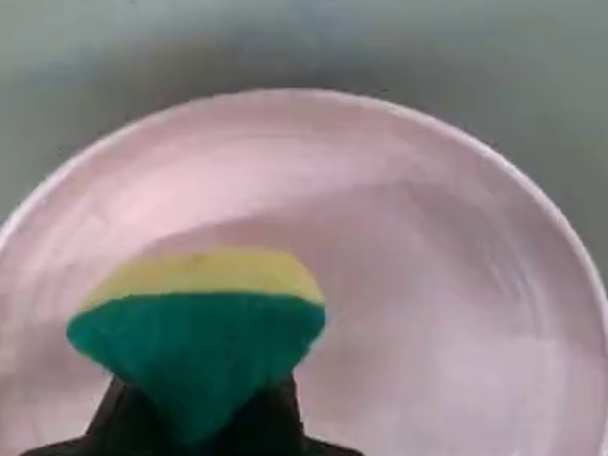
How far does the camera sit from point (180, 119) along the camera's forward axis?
0.504 feet

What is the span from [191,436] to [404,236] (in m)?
0.092

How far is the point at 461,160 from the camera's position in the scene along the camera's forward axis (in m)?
0.166

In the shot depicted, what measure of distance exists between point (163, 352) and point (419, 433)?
11.4 cm

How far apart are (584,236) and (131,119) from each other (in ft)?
0.479

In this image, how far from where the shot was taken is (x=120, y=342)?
129mm

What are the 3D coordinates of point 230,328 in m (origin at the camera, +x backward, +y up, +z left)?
(-0.131, -0.022, 0.016)

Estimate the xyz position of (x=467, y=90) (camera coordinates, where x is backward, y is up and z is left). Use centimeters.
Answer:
(-18.0, 4.1, -4.8)

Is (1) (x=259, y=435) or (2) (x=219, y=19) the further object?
(2) (x=219, y=19)

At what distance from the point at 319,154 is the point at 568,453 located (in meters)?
0.122

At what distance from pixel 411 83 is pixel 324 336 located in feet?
0.276

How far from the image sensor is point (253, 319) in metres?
0.132

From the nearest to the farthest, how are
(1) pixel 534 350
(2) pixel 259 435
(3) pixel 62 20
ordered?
(2) pixel 259 435
(3) pixel 62 20
(1) pixel 534 350

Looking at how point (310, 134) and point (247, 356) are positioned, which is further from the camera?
point (310, 134)

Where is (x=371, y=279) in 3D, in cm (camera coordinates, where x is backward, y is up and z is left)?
(-19.3, -1.6, -2.1)

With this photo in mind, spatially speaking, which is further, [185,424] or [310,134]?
[310,134]

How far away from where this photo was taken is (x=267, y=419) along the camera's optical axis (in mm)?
120

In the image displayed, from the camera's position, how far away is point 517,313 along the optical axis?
0.190 m

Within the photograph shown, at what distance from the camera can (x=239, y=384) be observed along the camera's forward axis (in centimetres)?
12.9

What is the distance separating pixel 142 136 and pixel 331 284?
3.01 inches

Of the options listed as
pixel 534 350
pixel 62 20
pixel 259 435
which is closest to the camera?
pixel 259 435

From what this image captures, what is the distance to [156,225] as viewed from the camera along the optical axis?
181 millimetres

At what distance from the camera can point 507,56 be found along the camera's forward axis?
0.583 feet
